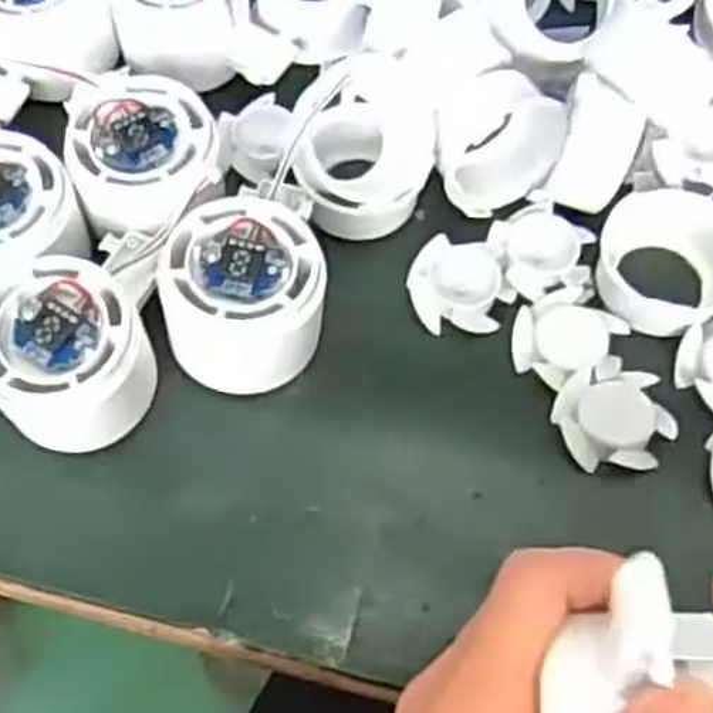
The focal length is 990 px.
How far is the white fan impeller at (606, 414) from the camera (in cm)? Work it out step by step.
Edge pixels: (550, 417), (674, 417)
Physical size ≈ 4.5 cm
Size in the image = 674 - 550 = 124 px
Depth = focal length * physical size / size in the image = 990 * 4.5 / 124 = 35.9 cm
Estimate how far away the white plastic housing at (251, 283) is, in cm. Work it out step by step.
Edge pixels: (241, 195), (241, 395)
Physical size ≈ 7.4 cm
Size in the image = 395 - 195 = 200 px
Depth = focal length * physical size / size in the image = 990 * 7.4 / 200 = 36.6 cm
